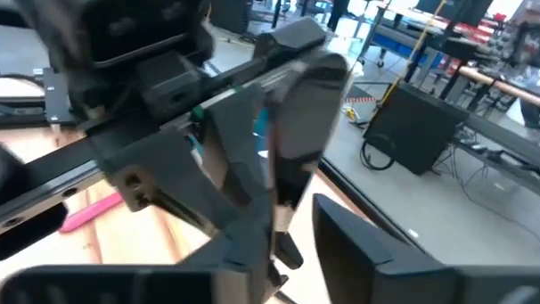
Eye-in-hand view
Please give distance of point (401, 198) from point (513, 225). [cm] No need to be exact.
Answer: 87 centimeters
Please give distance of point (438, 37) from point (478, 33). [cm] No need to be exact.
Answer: 32 centimeters
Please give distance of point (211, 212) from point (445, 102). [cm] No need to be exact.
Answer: 252 centimeters
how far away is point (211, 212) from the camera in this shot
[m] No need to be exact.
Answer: 0.12 meters
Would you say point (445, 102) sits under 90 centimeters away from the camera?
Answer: No
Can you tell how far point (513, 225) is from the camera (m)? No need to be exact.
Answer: 2.09 meters
